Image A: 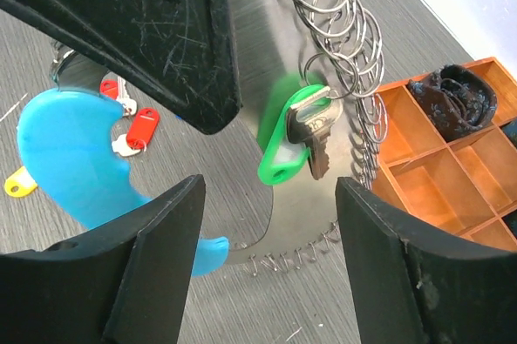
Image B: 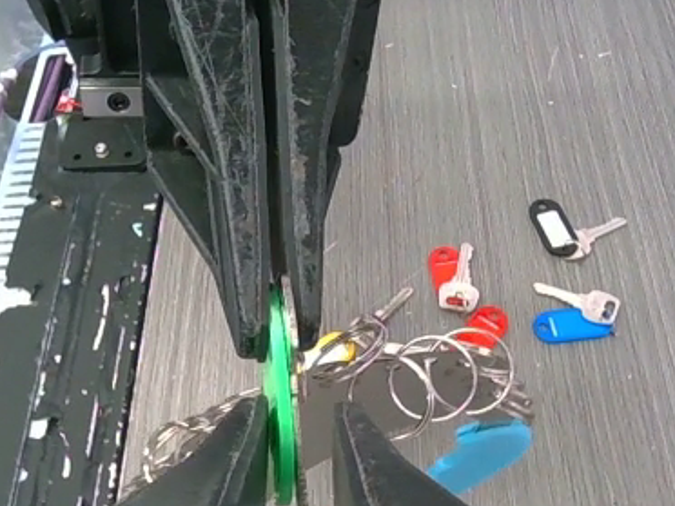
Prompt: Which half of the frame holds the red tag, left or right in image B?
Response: Right

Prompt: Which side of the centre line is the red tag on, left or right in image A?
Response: Left

